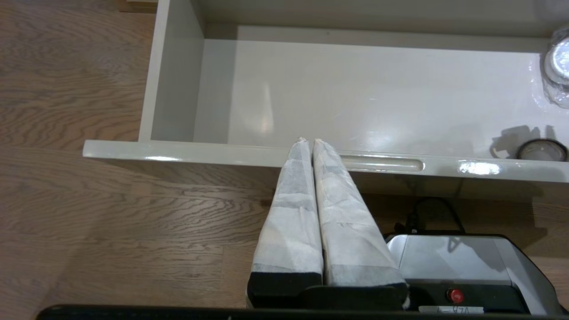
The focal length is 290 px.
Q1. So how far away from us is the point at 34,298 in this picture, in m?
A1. The point at 34,298 appears at a camera distance of 0.843 meters.

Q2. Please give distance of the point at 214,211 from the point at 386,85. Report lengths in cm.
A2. The straight-line distance between the point at 214,211 and the point at 386,85 is 60.6 centimeters.

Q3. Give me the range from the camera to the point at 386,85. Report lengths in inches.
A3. The z-distance from the camera to the point at 386,85 is 20.9 inches.

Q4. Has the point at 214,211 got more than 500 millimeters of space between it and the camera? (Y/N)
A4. Y

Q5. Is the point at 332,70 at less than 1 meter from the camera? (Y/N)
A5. Y

